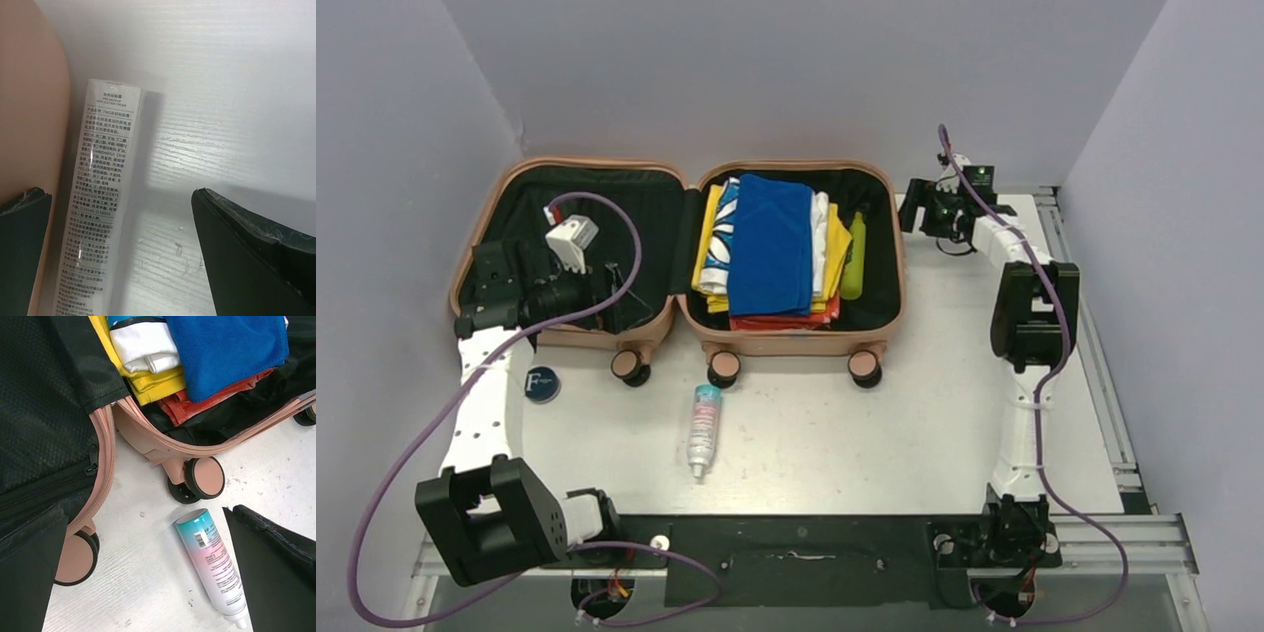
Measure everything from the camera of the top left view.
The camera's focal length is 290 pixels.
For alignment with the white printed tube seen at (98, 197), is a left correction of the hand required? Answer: yes
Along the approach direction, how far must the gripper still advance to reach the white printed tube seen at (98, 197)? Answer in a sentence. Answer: The axial distance from the jaws to the white printed tube seen at (98, 197) is 0.3 in.
